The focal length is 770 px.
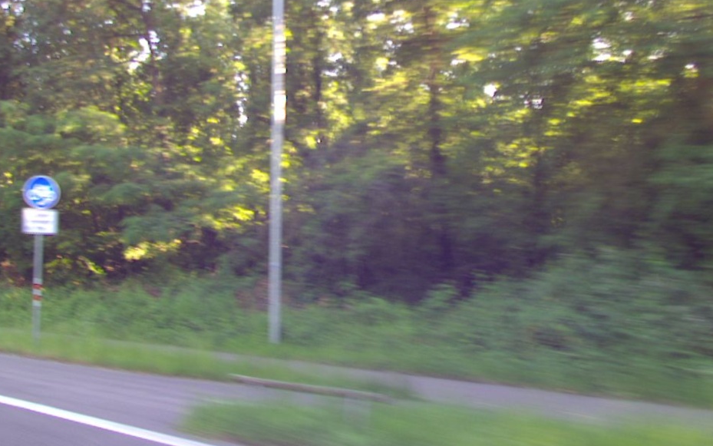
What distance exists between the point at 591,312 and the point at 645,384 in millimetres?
1948

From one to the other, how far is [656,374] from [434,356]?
3.62m

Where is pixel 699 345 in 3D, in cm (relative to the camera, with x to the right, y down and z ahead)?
(488, 171, 1130)

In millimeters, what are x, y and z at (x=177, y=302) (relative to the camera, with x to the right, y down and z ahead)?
(-4629, 1992, 19480)

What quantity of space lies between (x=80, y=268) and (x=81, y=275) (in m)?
2.76

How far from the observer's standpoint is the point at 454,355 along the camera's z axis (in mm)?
12638

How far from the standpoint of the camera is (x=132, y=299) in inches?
828

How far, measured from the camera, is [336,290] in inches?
761

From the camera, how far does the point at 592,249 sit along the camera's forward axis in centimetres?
1494

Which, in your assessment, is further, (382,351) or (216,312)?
(216,312)

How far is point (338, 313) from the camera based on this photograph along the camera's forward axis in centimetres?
1748

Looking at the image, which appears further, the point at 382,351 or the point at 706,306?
the point at 382,351

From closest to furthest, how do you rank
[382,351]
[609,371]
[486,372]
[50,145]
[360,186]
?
[609,371]
[486,372]
[382,351]
[360,186]
[50,145]

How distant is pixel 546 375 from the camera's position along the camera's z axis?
38.3 feet

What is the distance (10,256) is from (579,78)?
24247 millimetres

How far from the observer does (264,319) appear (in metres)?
16.8

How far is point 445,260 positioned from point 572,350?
28.1 feet

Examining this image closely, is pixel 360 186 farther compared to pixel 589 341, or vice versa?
pixel 360 186

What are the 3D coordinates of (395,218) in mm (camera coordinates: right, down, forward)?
(849, -90, 17164)

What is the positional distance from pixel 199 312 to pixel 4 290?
1094 centimetres

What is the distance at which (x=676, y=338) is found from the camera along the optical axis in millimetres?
11436

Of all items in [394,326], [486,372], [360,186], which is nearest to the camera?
[486,372]

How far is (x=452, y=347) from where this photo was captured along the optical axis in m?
14.0
